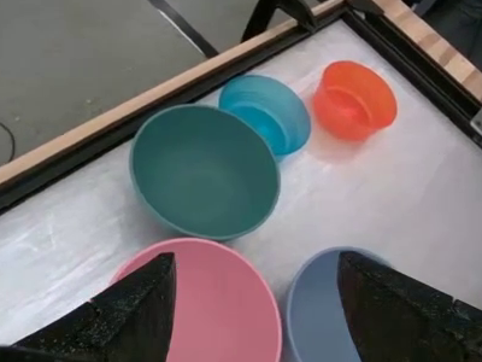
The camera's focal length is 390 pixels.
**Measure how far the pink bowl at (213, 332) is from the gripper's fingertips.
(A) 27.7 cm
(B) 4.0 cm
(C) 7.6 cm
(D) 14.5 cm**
(A) 27.7 cm

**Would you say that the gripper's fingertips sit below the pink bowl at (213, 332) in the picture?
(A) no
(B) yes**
(A) no

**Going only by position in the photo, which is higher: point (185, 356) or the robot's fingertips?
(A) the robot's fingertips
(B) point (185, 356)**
(A) the robot's fingertips

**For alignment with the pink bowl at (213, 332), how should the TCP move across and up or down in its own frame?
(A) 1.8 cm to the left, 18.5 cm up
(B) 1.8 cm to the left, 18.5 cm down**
(B) 1.8 cm to the left, 18.5 cm down

